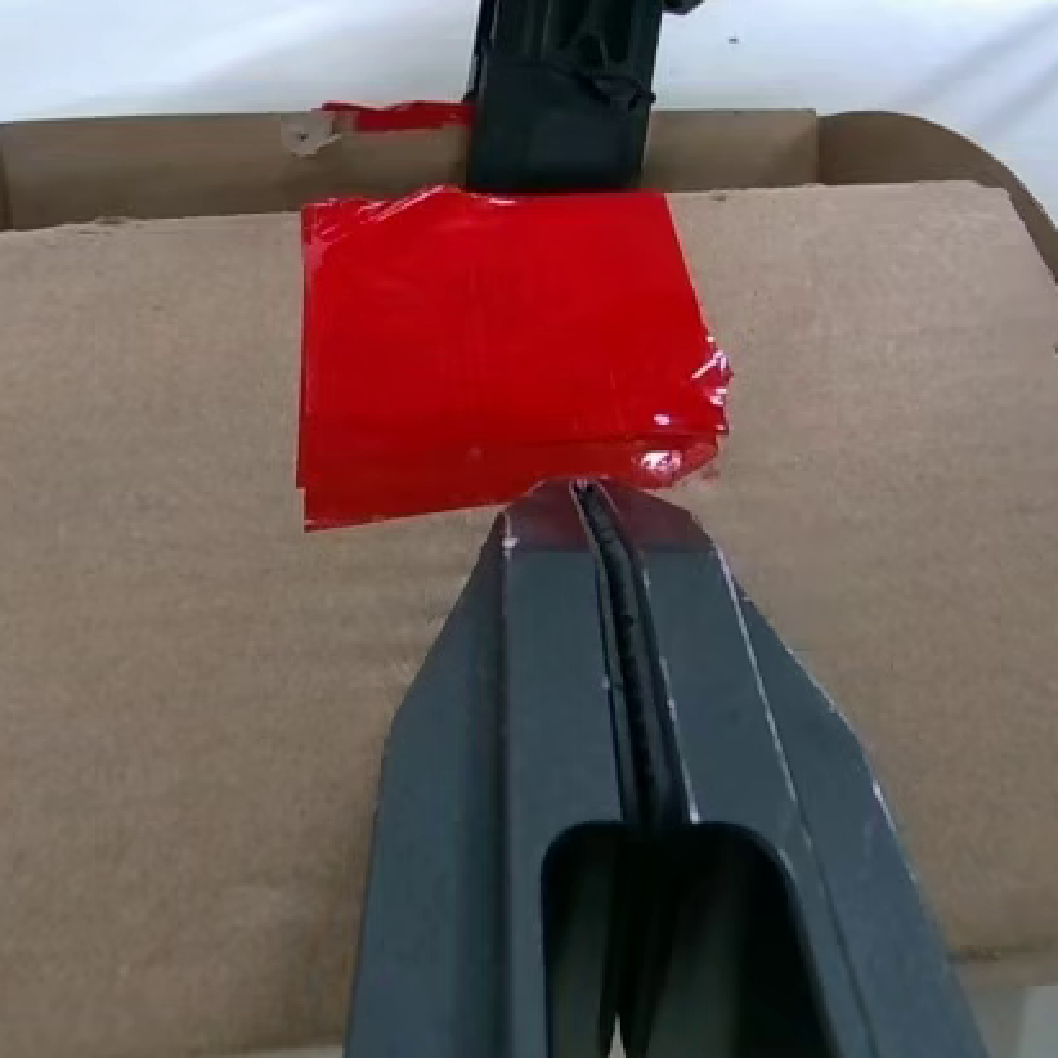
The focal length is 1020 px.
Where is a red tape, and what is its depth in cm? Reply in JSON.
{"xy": [498, 346], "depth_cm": 11.7}
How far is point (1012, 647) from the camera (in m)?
0.10
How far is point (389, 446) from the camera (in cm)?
11.0
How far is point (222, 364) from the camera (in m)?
0.11
